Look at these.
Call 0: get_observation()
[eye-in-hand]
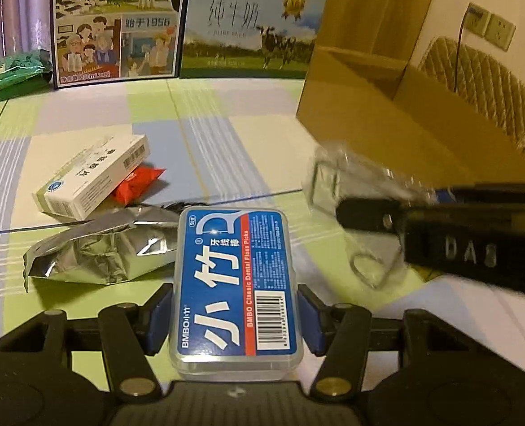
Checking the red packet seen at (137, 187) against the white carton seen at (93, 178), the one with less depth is the white carton.
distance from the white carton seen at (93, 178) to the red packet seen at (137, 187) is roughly 5 cm
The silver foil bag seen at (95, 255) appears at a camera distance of 24 cm.
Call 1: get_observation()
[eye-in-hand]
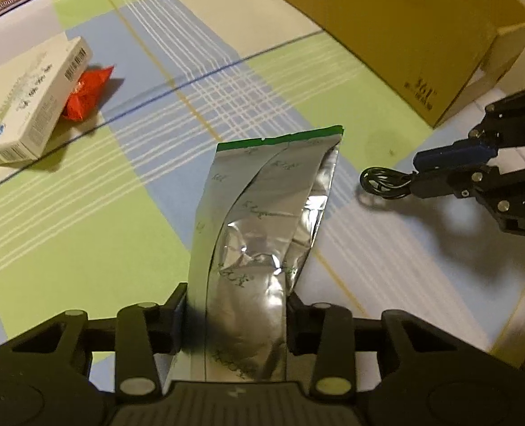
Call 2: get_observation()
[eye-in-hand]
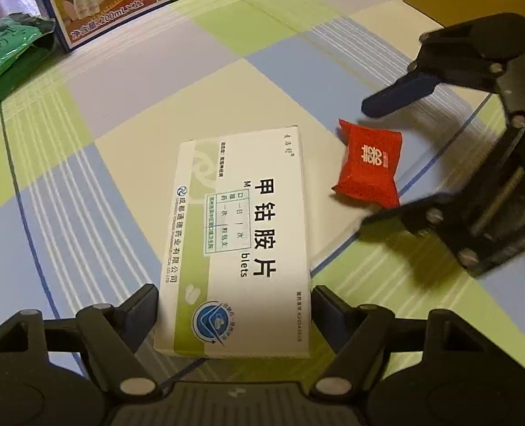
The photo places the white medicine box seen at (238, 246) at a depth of 17 cm.
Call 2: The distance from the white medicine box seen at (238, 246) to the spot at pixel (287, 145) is 7 cm.
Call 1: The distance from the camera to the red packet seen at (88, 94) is 24 cm.
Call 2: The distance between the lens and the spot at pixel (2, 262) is 17 cm.
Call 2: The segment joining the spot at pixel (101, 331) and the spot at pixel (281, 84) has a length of 23 cm.
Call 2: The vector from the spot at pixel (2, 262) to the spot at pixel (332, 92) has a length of 28 cm.
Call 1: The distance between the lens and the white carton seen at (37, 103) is 20 cm.
